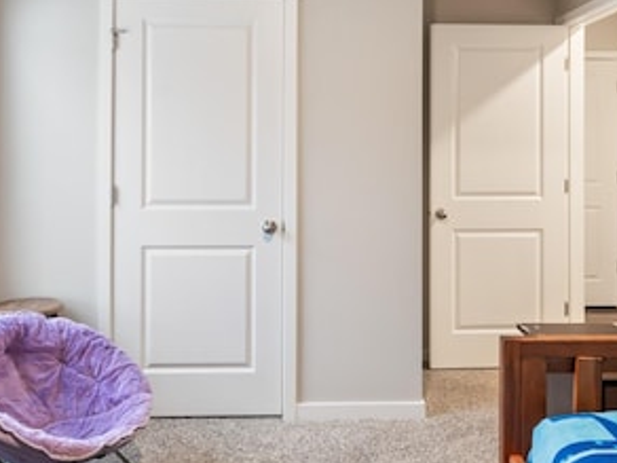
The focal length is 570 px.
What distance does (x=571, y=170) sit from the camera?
3322mm

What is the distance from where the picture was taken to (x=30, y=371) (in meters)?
2.39

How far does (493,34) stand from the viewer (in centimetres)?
324

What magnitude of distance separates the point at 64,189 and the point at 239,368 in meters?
1.21

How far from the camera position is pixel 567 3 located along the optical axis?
3.24 m

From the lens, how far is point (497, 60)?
3259 millimetres

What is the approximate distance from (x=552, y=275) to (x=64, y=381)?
8.67 ft

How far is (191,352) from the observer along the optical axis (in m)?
2.90

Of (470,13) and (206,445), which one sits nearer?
(206,445)

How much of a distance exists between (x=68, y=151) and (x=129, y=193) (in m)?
0.36

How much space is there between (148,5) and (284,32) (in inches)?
26.0

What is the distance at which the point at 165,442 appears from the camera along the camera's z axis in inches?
105

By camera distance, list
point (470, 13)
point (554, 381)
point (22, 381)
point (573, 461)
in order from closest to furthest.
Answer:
point (573, 461) < point (554, 381) < point (22, 381) < point (470, 13)

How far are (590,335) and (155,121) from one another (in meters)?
2.11

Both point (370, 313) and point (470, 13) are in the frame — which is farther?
point (470, 13)

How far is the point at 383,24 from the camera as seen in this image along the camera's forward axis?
2.67m

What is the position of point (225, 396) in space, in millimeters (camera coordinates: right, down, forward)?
(-390, 777, 2900)

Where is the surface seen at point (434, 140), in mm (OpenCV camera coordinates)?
(750, -547, 3301)

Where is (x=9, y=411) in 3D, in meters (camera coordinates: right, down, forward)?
(-1.07, 0.63, 2.22)

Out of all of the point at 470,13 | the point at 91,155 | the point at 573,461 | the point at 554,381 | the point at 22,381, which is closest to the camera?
the point at 573,461

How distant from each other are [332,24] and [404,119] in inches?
22.7

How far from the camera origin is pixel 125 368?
2393 mm
